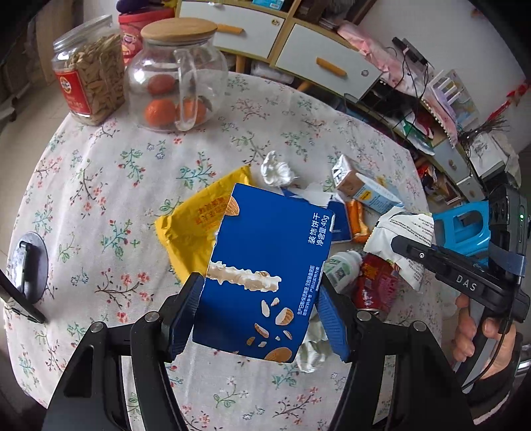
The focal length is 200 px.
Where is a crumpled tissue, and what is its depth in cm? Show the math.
Pixel: (275, 169)
Edges: (263, 160), (288, 185)
Apparent size = sqrt((288 - 263)^2 + (185 - 160)^2) = 35 px
Actual size ≈ 3.9 cm
Depth = focal length * actual size / apparent size = 200 * 3.9 / 35 = 22.3 cm
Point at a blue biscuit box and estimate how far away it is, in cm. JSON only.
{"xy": [265, 265], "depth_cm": 10.0}
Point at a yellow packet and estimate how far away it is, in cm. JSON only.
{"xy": [192, 228], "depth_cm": 17.7}
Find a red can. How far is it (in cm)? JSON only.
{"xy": [375, 284], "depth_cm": 20.6}
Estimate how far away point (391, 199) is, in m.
0.248
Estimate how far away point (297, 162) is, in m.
0.259
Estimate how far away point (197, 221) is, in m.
0.181
